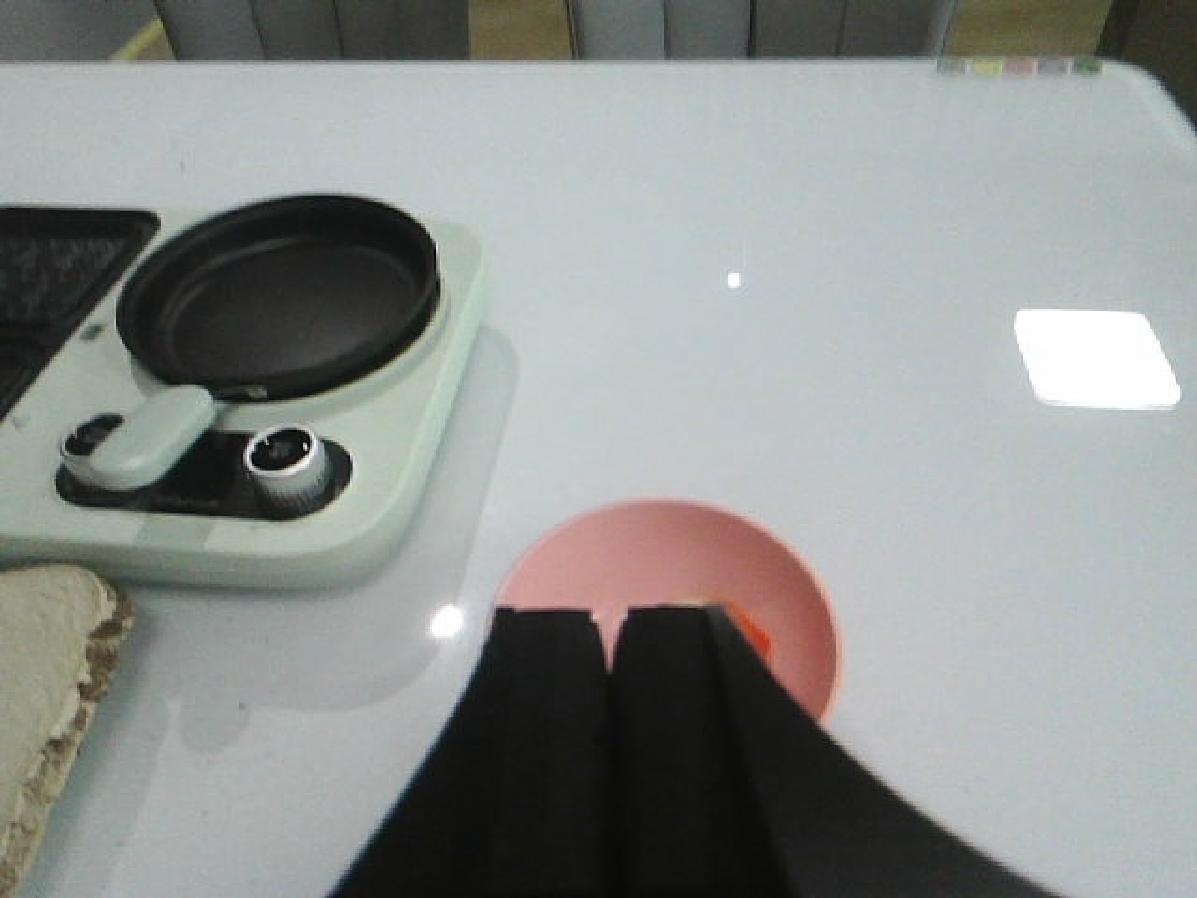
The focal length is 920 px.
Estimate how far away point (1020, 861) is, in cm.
34.7
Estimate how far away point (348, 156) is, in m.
0.73
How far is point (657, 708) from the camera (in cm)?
9.3
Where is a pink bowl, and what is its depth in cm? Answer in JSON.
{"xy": [638, 552], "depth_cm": 40.3}
